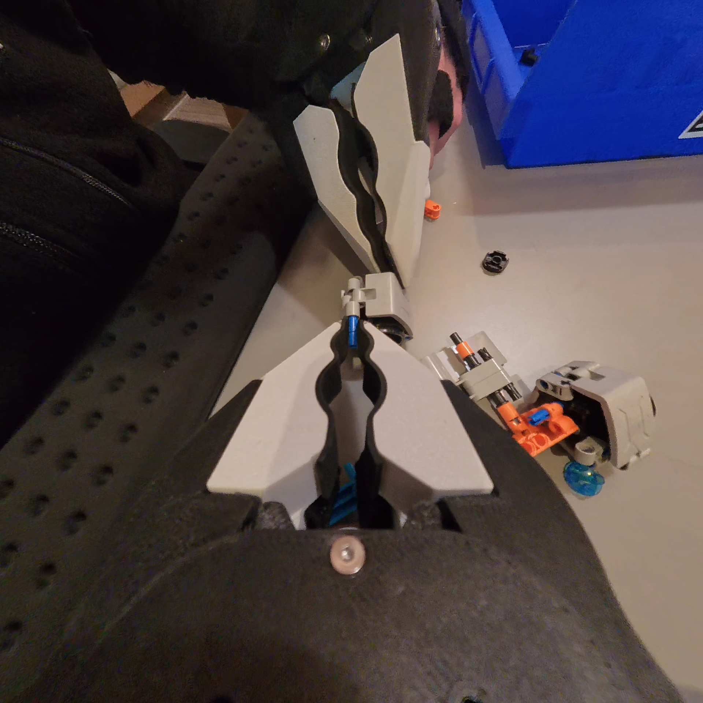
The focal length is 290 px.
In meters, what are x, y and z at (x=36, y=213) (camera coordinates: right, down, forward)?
(-0.150, -0.066, 0.140)

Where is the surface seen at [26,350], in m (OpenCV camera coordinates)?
(-0.171, 0.000, 0.155)

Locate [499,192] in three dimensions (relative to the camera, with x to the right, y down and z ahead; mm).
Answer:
(117, -125, 233)

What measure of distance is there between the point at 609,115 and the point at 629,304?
13.3cm

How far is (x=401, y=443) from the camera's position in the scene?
7.4 cm

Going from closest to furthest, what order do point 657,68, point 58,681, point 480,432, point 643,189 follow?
point 58,681, point 480,432, point 657,68, point 643,189

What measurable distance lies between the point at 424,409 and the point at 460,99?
0.666 ft

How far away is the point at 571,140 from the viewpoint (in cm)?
21.8

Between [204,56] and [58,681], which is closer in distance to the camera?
[58,681]

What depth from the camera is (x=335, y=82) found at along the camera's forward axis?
152 mm

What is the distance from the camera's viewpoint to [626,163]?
234 millimetres

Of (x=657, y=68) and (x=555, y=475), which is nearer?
(x=555, y=475)

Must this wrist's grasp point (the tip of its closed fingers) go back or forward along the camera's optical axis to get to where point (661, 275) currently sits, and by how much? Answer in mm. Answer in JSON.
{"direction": "forward", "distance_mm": 38}

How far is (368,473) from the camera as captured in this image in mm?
156

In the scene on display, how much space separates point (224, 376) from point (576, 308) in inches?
8.86

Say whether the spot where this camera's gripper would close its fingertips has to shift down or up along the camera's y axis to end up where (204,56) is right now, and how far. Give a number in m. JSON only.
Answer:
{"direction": "up", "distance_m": 0.215}

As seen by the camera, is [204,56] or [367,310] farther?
[204,56]

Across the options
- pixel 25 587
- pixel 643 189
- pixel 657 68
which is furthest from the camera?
pixel 643 189

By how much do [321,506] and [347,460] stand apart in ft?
0.086

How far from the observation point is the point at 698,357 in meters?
0.167

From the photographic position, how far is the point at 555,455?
153 millimetres

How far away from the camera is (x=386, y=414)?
0.269 feet

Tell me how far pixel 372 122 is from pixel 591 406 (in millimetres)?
163

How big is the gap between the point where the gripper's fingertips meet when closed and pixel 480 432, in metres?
0.090

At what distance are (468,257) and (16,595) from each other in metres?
0.299

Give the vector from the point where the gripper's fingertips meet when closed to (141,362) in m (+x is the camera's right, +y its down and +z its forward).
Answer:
(-0.124, 0.021, 0.021)

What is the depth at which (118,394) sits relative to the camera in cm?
16.6
